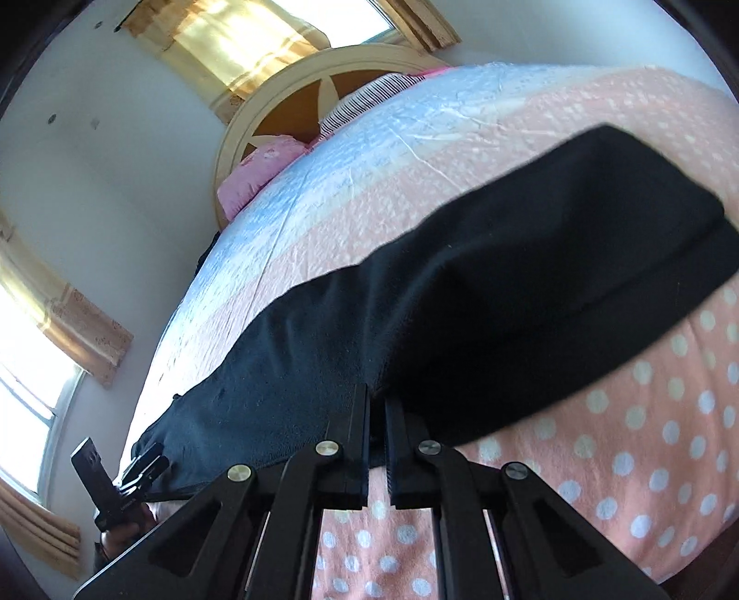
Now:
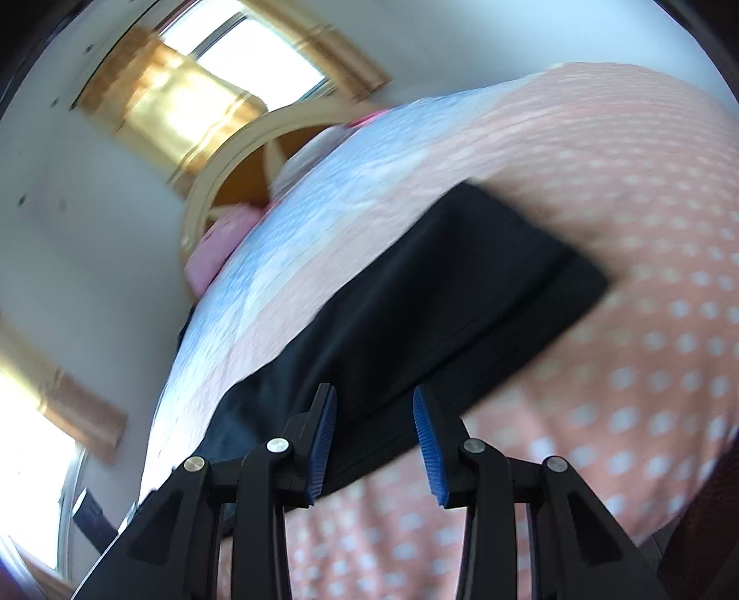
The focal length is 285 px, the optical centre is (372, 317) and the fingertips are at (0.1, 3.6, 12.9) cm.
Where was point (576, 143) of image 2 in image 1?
[696, 132]
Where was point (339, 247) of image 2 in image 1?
[426, 167]
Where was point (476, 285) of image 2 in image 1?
[639, 224]
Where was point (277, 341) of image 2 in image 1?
[341, 254]
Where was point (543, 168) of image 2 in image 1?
[673, 142]
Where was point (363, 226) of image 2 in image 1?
[457, 152]
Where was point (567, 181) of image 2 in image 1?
[698, 160]
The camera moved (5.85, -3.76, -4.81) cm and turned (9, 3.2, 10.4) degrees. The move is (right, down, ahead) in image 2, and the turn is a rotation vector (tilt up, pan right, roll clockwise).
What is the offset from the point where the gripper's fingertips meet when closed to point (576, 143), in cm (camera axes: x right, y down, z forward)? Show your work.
In image 1: (696, 132)
Lens distortion: too large to triangulate
Estimated depth ≈ 14.3 cm
Right of the camera ≈ 15.5 cm
Down from the camera ≈ -13.3 cm
Offset = (right, down, depth) - fingertips = (15.5, -13.3, 14.3) - (0.1, 3.6, 12.9) = (15.4, -16.9, 1.4) cm
Would closing now pinch that exact spot? no
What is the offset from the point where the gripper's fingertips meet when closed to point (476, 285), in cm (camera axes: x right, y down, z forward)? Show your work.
In image 1: (639, 224)
Lens distortion: too large to triangulate
Estimated depth ≈ 14.9 cm
Right of the camera ≈ 5.7 cm
Down from the camera ≈ -1.8 cm
Offset = (right, down, depth) - fingertips = (5.7, -1.8, 14.9) - (0.1, 3.6, 12.9) = (5.6, -5.4, 2.0) cm
Would closing now pinch that exact spot? no
